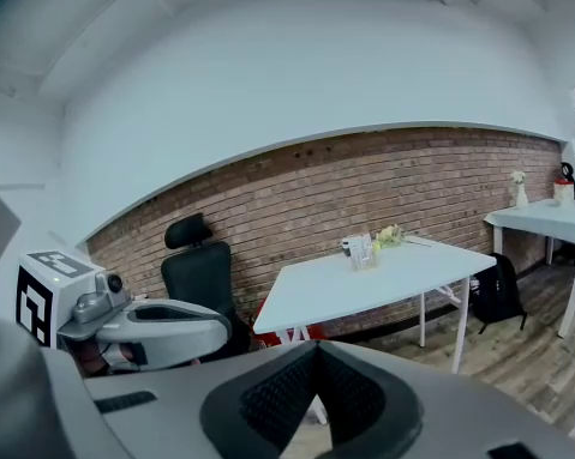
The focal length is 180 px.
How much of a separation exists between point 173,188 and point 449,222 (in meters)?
1.95

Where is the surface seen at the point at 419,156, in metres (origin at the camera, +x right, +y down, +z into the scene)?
(0.833, -0.512, 0.970)

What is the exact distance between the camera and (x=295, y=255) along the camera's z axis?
1.14 metres

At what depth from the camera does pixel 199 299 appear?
100.3 cm

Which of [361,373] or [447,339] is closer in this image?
[361,373]

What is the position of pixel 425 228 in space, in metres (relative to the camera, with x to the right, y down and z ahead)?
(0.909, -0.033, 0.997)

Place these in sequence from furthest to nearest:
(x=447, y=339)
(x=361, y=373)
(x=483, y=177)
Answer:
(x=483, y=177), (x=447, y=339), (x=361, y=373)

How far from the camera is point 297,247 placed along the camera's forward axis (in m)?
1.14

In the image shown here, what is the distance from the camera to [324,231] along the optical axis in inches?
43.34

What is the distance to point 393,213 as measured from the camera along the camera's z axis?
3.368ft

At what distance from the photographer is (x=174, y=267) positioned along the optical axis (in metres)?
1.09

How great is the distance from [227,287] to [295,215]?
0.58m

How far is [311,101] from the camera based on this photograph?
3.034ft

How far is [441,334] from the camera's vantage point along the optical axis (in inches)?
33.44

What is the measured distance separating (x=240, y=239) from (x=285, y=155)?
59.2cm

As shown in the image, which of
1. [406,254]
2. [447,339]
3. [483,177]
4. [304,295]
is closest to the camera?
[304,295]

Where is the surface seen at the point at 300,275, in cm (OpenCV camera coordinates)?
(5.6, 20.5, 79.9)

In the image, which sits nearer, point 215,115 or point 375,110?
point 375,110

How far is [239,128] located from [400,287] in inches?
43.16

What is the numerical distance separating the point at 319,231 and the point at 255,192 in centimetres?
47.0

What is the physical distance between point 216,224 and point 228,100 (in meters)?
0.77

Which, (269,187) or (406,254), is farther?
(269,187)

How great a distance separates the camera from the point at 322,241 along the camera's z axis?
3.633 ft
